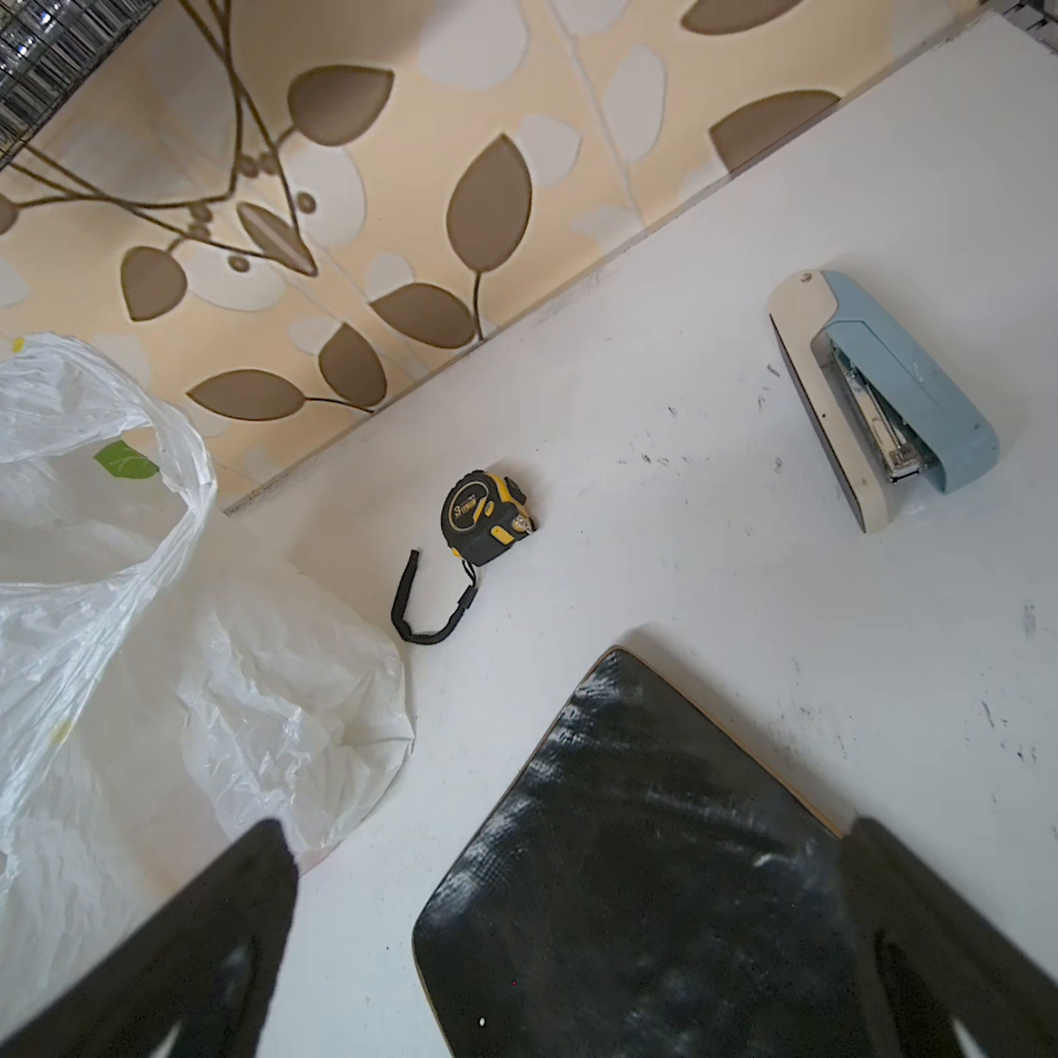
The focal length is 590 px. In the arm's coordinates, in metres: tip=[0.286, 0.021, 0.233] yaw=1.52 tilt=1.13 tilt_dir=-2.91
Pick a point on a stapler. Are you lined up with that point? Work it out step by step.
Stapler: pixel (890, 393)
Where the gripper would land if lowered straight down: (827, 905)
Offset right in the picture ≈ 0.089 m
Offset up in the picture ≈ 0.202 m
Picture right, in the arm's axes = (cos(yaw), sin(yaw)) = (cos(1.52), sin(1.52)) = (0.051, 0.999)
Picture up, in the arm's axes = (-sin(yaw), cos(yaw)) = (-0.999, 0.051)
Move = offset right · picture right + offset up · picture up = 0.089 · (0.051, 0.999) + 0.202 · (-0.999, 0.051) = (-0.197, 0.099) m
New position = tip + move = (0.286, 0.021) + (-0.197, 0.099) = (0.089, 0.120) m
Length of the move = √((-0.197)² + 0.099²) = 0.220 m
Lined up (within 0.02 m)? 0.220 ≥ 0.02, so no
